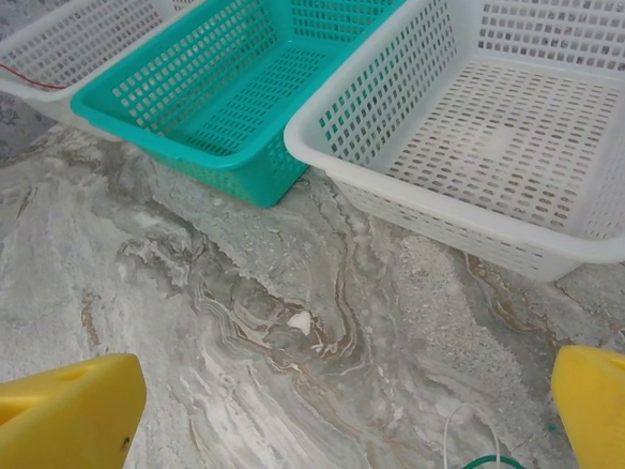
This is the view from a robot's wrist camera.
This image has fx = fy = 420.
Q: how much further forward from the fingertips to the white basket @ (505, 121)
Measure in cm.
A: 37.0
Q: How far sideways must you move the gripper to be aligned with the white basket @ (505, 121)? Measure in cm.
A: right 17.2
